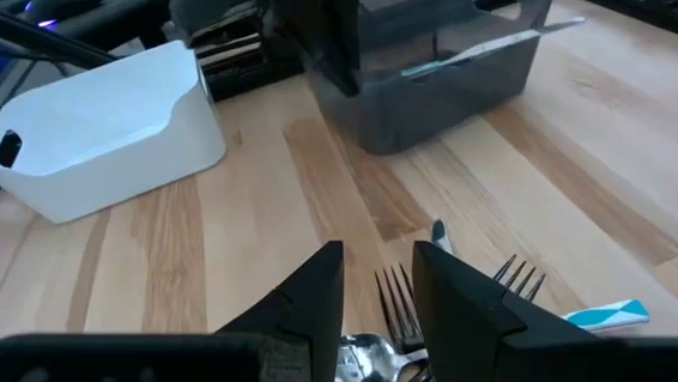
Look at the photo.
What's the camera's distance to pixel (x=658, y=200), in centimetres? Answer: 25.3 centimetres
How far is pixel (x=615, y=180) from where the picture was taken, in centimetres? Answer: 27.2 centimetres
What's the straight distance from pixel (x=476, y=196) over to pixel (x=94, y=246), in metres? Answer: 0.325 metres
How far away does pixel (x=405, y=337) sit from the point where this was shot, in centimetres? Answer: 22.3 centimetres
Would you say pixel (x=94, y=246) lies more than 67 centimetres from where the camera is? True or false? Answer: false
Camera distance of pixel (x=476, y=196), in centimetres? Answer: 29.0 centimetres
